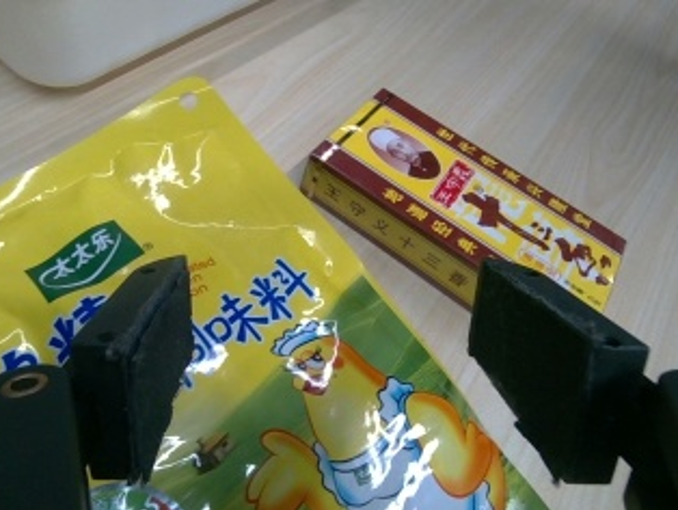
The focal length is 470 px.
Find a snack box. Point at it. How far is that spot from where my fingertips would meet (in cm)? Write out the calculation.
Where the fingertips would meet: pixel (331, 290), depth ≈ 11.4 cm
Snack box: pixel (424, 191), depth ≈ 18.1 cm
Ahead = object depth - fingertip depth = 18.1 - 11.4 = 6.7 cm
Right of the fingertips ≈ 4.2 cm
Down from the fingertips ≈ -3.4 cm
Distance = √(ahead² + right² + down²) = √(6.7² + 4.2² + (-3.4)²) = 8.6 cm
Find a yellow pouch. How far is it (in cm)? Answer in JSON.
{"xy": [324, 428], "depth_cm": 12.8}
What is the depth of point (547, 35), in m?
0.310
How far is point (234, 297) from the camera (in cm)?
15.1
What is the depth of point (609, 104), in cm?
28.2
